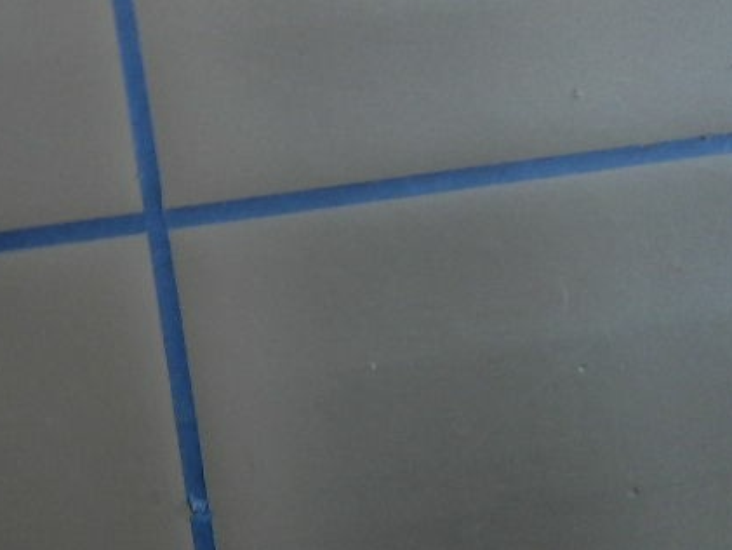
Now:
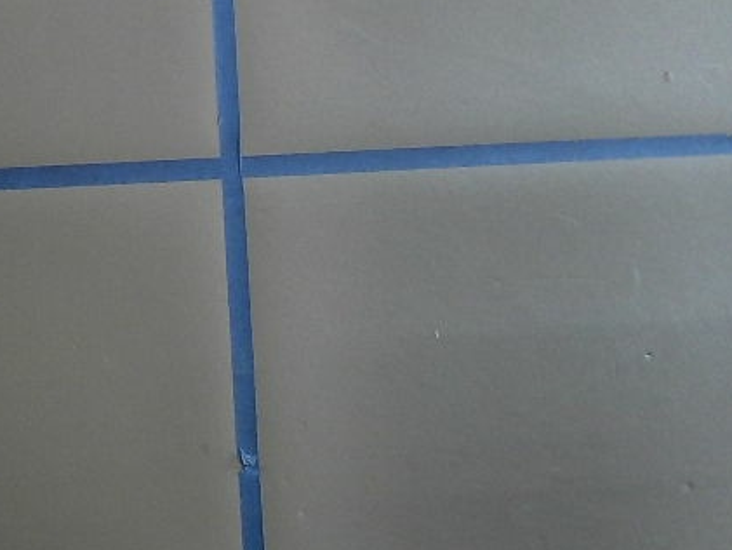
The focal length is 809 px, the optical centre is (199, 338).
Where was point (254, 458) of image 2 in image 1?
[204, 503]
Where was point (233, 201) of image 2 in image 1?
[160, 253]
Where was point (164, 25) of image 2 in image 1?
[78, 88]
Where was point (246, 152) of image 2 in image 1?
[168, 204]
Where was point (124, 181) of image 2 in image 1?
[52, 244]
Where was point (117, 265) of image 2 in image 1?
[52, 326]
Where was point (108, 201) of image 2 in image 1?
[38, 264]
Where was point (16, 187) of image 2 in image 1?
out of view
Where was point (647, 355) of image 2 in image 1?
[581, 368]
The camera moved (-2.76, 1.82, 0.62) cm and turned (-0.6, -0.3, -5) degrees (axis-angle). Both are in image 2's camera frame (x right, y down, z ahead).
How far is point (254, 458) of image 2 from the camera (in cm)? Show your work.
In image 1: (204, 503)
Lens distortion: small
With the camera's turn undone = (204, 503) rotated by (0.6, 0.3, 5) degrees = (194, 494)
Disparity in x = 194 - 254 = -60 px
Pixels from centre = 194 - 199 = -5 px
Depth = (focal length * move right - pixels from centre * move ahead) / disparity = (809 * (-2.76) - (-5) * 0.62) / (-60) = (-2232.84 - (-3.1)) / (-60) = -2229.74 / (-60) = 37.2 cm
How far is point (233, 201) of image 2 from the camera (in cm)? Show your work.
In image 1: (160, 253)
Lens distortion: small
With the camera's turn undone = (160, 253) rotated by (0.6, 0.3, 5) degrees = (172, 242)
Disparity in x = 172 - 233 = -61 px
Pixels from centre = 172 - 199 = -27 px
Depth = (focal length * move right - pixels from centre * move ahead) / disparity = (809 * (-2.76) - (-27) * 0.62) / (-61) = (-2232.84 - (-16.74)) / (-61) = -2216.1 / (-61) = 36.3 cm
